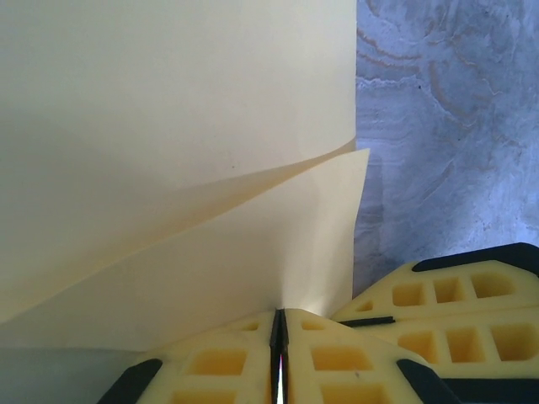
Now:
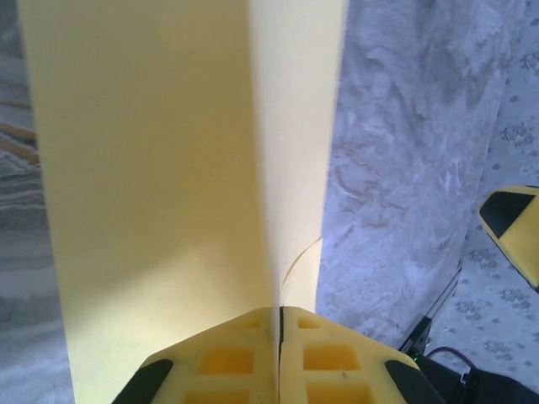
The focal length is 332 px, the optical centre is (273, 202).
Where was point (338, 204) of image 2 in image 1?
[433, 128]
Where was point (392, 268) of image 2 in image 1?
[498, 231]
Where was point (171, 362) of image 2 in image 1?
on the gripper
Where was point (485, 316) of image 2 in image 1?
out of view
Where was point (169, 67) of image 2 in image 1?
out of view
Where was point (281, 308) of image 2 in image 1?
on the gripper
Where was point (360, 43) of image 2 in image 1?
out of view
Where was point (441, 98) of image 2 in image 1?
out of view
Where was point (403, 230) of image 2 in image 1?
[517, 178]
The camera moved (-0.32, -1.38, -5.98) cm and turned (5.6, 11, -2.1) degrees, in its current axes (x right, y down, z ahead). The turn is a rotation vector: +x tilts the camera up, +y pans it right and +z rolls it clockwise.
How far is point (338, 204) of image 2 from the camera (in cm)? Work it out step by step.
In image 1: (433, 128)
Lens distortion: small
Corrected for the turn = (433, 128) rotated by (-5.6, -11, 2.1) degrees = (360, 170)
Disparity in y = 170 − 204 = -34 px
Pixels from centre = 170 − 202 = -32 px
Depth = (focal length × move down − pixels from centre × move ahead) ÷ disparity = (332 × (-1.38) − (-32) × (-5.98)) ÷ (-34) = (-458.16 − 191.36) ÷ (-34) = -649.52 ÷ (-34) = 19.1 cm
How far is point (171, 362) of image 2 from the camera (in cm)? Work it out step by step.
In image 1: it moves with the camera, so can't triangulate
Estimated depth ≈ 6.2 cm
